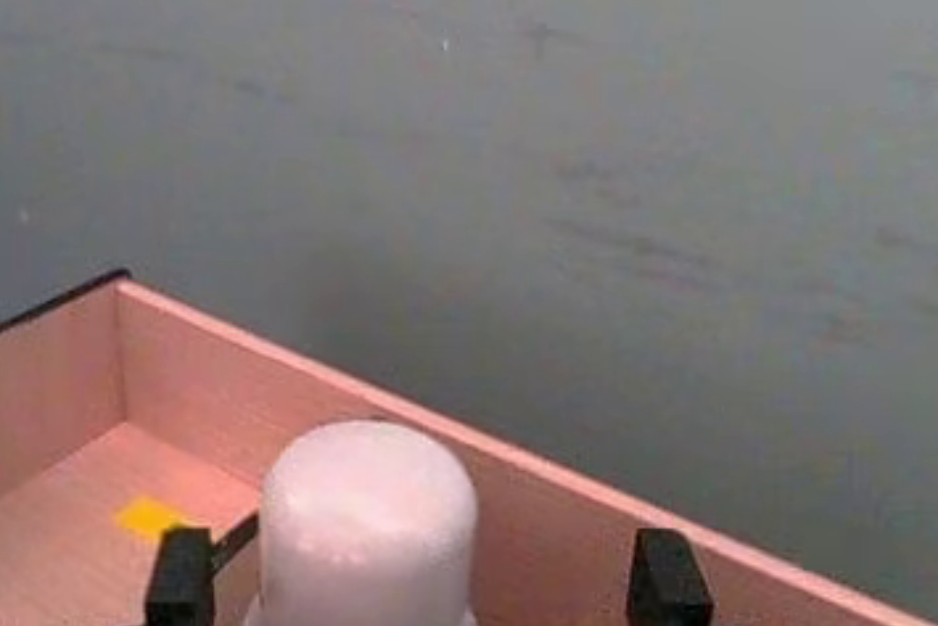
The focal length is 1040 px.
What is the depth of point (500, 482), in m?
0.27
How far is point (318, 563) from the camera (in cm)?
15.9
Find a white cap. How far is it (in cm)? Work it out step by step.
Pixel: (365, 516)
Endpoints: (262, 545), (471, 545)
Span in pixels = 471 - 262 = 209 px
True span ~ 3.3 cm
Distance from the camera = focal length * true span / span in pixels = 1040 * 3.3 / 209 = 16.4 cm
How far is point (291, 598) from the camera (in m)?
0.16
